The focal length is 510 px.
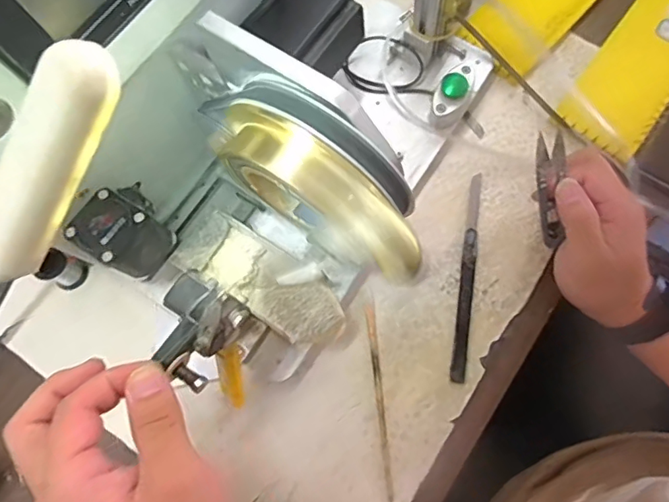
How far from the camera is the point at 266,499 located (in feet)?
1.34

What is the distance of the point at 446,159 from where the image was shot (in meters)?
0.46

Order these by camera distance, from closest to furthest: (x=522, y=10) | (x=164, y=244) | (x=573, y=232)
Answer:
1. (x=573, y=232)
2. (x=164, y=244)
3. (x=522, y=10)

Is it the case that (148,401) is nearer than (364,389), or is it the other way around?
(148,401)

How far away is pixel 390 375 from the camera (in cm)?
42.0

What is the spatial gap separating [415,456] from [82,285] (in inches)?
12.48

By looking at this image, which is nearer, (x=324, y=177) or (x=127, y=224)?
(x=324, y=177)

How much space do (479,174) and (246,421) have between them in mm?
284

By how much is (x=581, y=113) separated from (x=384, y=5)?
218 mm

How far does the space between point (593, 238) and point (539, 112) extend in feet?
0.56

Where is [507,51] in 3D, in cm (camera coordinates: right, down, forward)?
(16.2, -18.7, 45.1)

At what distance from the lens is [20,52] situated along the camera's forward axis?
0.22 meters

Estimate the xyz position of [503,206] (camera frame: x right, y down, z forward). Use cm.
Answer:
(15.3, -4.0, 44.8)

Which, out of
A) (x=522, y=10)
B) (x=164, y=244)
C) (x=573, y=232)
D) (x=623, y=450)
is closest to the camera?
(x=573, y=232)

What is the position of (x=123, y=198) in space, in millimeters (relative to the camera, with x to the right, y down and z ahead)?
(-140, -36, 359)

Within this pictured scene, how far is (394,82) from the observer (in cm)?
47.6

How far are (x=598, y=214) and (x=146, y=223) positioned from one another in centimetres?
31.7

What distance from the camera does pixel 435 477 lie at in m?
0.40

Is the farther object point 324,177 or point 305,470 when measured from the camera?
point 305,470

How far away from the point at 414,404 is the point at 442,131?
235mm

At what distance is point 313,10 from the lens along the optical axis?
1.215 ft

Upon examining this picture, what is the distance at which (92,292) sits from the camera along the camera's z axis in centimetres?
47.1

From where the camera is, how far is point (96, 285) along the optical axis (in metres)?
0.47
